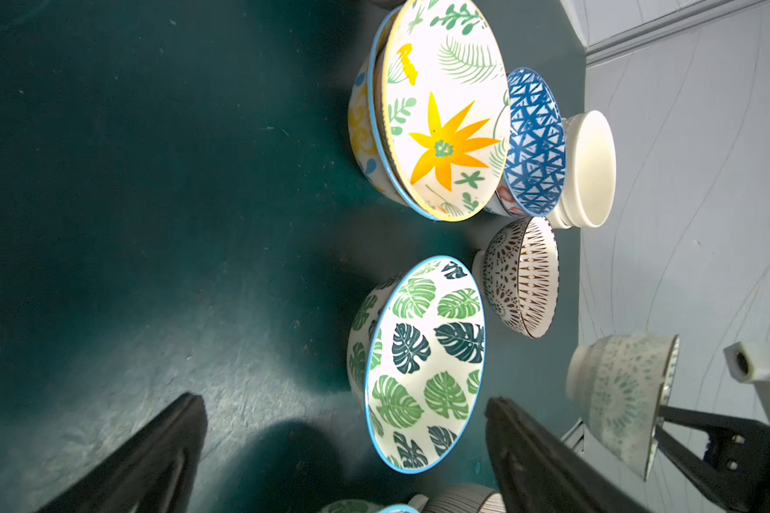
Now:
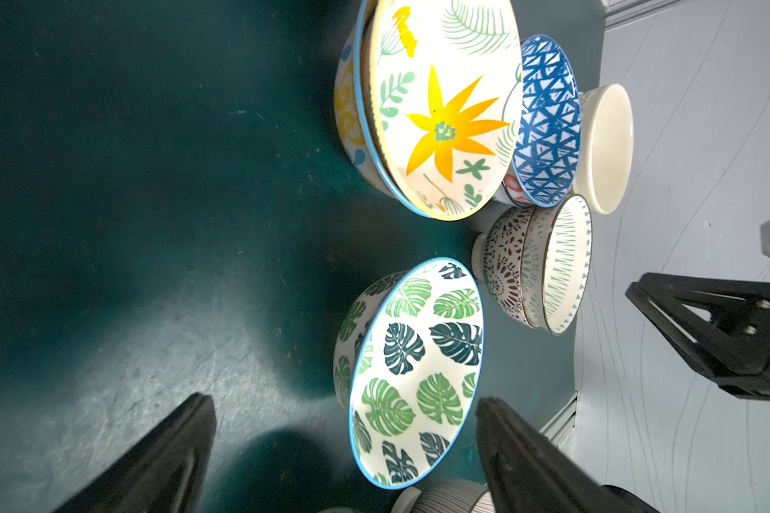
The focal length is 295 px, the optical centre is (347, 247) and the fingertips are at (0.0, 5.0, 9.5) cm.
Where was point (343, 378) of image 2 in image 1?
[358, 362]
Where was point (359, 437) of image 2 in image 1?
[373, 422]
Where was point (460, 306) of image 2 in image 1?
[462, 306]
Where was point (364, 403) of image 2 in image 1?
[375, 398]
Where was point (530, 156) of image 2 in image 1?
[522, 174]
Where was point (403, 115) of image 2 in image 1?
[407, 134]
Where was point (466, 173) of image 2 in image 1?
[463, 183]
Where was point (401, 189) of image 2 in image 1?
[408, 192]
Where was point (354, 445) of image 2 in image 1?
[371, 427]
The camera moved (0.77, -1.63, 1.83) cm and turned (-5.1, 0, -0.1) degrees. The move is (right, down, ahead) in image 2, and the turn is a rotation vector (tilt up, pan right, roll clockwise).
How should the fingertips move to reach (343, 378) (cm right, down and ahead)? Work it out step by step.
Same point in image 1: (358, 362)
Lens distortion: small
With the camera's turn undone = (358, 362) rotated by (5.1, 0, 0.1) degrees = (358, 333)
Shift in y = 333 - 378 = -45 px
Pixels from centre = 333 - 247 = 86 px
Depth = (focal length × move down - pixels from centre × move ahead) / shift = (295 × (-1.63) - 86 × 1.83) / (-45) = (-480.85 - 157.38) / (-45) = -638.23 / (-45) = 14.2 cm
Right of the camera ≈ -0.2 cm
Down from the camera ≈ 5.9 cm
From the fingertips = (right, down, depth) - fingertips = (-0.2, 5.9, 14.2) - (0.0, 5.0, 9.5) = (-0.2, 0.9, 4.7) cm
Between the fingers? no
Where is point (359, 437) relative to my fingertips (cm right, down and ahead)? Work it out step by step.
Same point in image 1: (373, 422)
Lens distortion: small
With the camera's turn undone = (373, 422) rotated by (5.1, 0, 0.1) degrees = (372, 388)
Shift in y = 388 - 437 = -49 px
Pixels from centre = 388 - 247 = 141 px
Depth = (focal length × move down - pixels from centre × move ahead) / shift = (295 × (-1.63) - 141 × 1.83) / (-49) = (-480.85 - 258.03) / (-49) = -738.88 / (-49) = 15.1 cm
Right of the camera ≈ 0.6 cm
Down from the camera ≈ 9.1 cm
From the fingertips = (right, down, depth) - fingertips = (0.6, 9.1, 15.1) - (0.0, 5.0, 9.5) = (0.6, 4.1, 5.6) cm
Between the fingers? no
